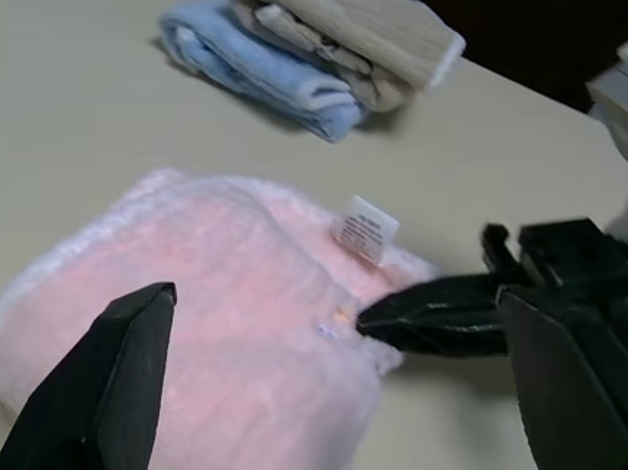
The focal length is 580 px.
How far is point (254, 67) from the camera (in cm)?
39.5
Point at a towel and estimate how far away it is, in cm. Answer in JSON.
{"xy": [303, 0], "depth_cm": 39.9}
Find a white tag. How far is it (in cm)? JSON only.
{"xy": [364, 232], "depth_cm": 27.3}
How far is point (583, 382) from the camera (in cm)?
8.7
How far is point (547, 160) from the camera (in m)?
0.488
